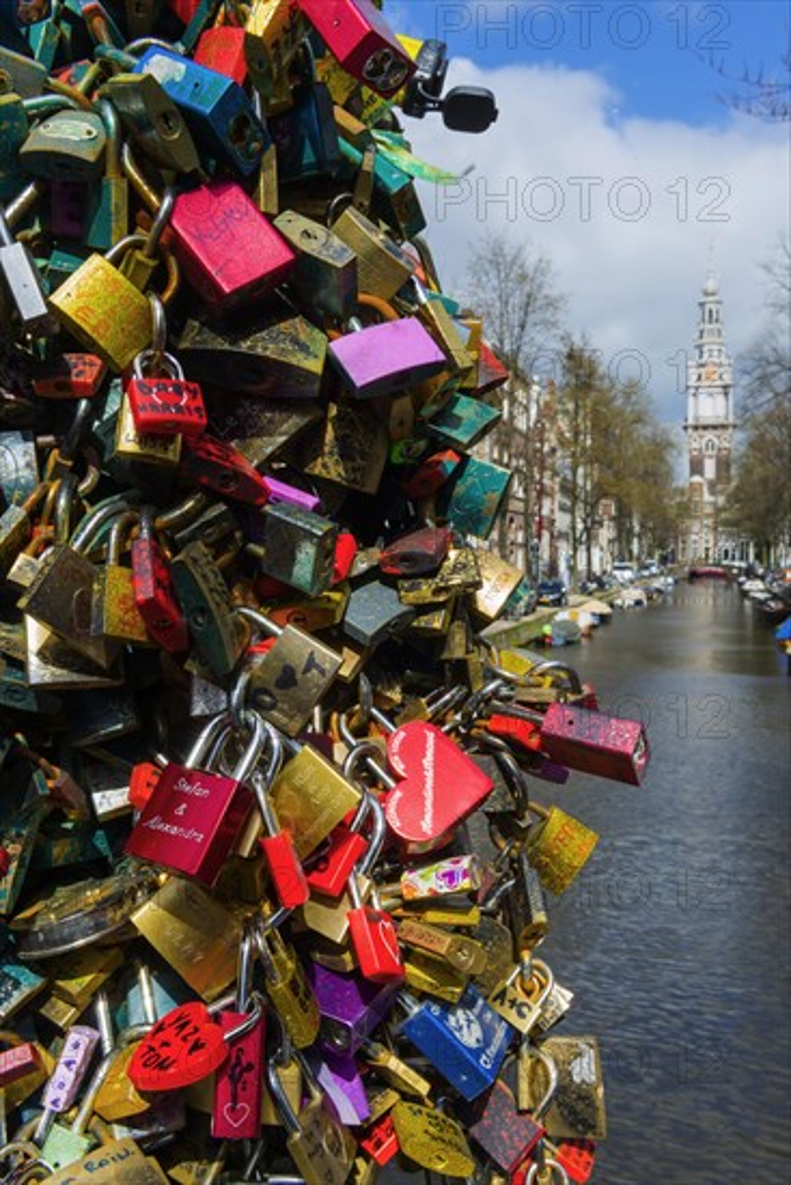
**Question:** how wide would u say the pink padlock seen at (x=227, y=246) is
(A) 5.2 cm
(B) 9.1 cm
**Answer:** A

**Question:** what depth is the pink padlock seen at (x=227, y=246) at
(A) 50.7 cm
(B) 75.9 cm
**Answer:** B

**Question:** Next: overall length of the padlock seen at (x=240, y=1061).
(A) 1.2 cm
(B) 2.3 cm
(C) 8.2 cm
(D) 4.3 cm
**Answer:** C

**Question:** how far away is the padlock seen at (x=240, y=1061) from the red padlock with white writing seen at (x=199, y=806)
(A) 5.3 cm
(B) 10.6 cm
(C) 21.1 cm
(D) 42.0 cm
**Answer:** B

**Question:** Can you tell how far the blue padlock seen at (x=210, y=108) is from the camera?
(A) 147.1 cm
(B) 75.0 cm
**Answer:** B

